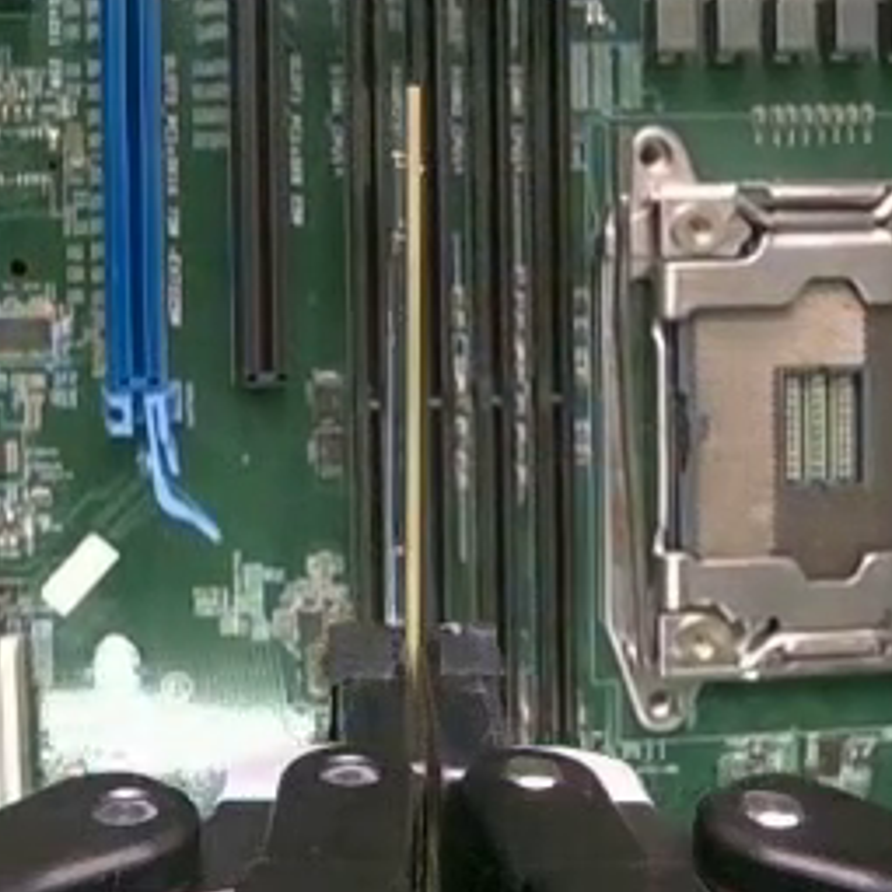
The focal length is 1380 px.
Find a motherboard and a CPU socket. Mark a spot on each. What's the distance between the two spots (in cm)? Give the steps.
Motherboard: at (449, 113), depth ≈ 23.0 cm
CPU socket: at (813, 348), depth ≈ 23.5 cm
Difference across the image ≈ 7.4 cm
Depth difference = 23.5 - 23.0 = 0.5 cm
Total distance = sqrt(difference across the image^2 + depth difference^2) = sqrt(7.4^2 + 0.5^2) = 7.4 cm
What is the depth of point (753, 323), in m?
0.234
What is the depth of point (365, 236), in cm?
22.9
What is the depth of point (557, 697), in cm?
23.2
